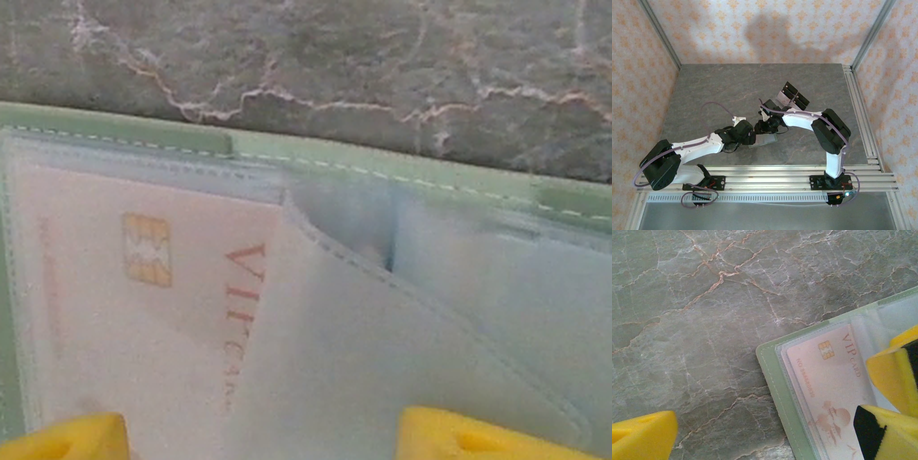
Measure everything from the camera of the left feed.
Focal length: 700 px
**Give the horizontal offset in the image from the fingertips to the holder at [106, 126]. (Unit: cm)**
My estimate is 2.6 cm to the left.

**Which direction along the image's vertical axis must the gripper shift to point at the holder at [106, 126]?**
Up, toward the holder at [106, 126].

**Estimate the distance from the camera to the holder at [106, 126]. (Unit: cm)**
Around 11.8 cm.

